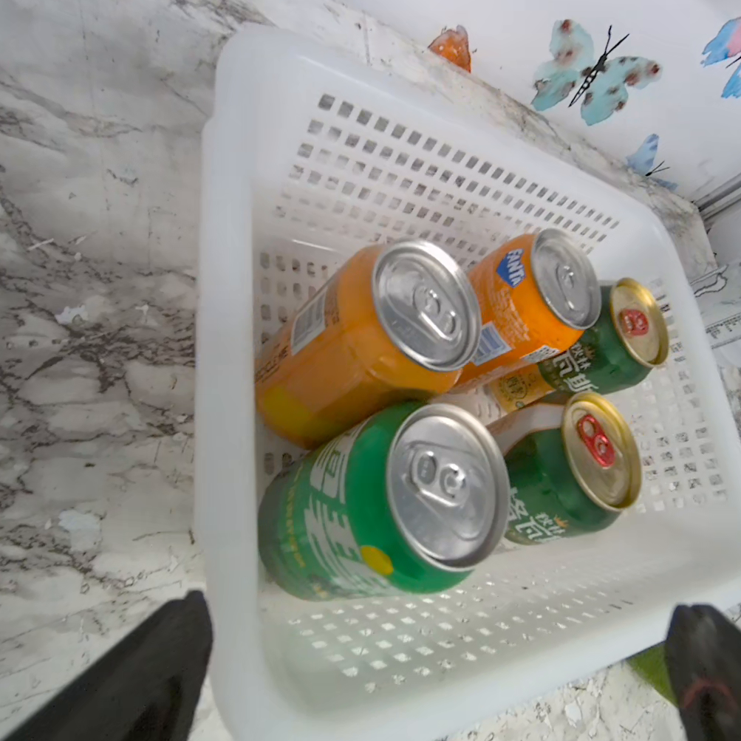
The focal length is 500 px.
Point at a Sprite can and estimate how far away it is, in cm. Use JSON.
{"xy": [383, 515], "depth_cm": 15.7}
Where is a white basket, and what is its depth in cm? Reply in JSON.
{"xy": [343, 161], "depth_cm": 27.5}
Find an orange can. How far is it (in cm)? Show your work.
Position in the image: (535, 281)
Endpoints: (494, 250), (537, 361)
Span in the image = sqrt((537 - 494)^2 + (361 - 250)^2) = 119 px
Actual span ≈ 6.0 cm
Distance = focal length * actual span / span in the image = 500 * 6.0 / 119 = 25.2 cm
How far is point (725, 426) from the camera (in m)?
0.351
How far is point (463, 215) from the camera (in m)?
0.334
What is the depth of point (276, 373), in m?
0.226
